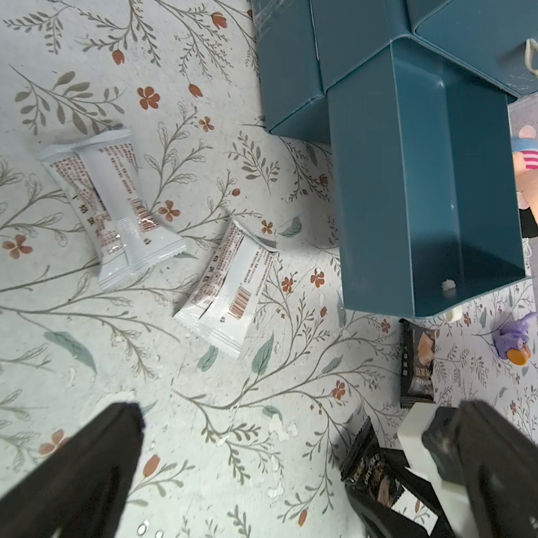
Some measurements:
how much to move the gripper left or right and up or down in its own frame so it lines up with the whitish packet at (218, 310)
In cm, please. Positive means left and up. [6, -7]
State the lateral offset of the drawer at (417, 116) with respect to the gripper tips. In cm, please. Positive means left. -10
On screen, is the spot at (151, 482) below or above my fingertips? below
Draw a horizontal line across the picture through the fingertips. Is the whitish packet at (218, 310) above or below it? above
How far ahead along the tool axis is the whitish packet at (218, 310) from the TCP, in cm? 13
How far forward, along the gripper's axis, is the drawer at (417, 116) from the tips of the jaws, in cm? 27
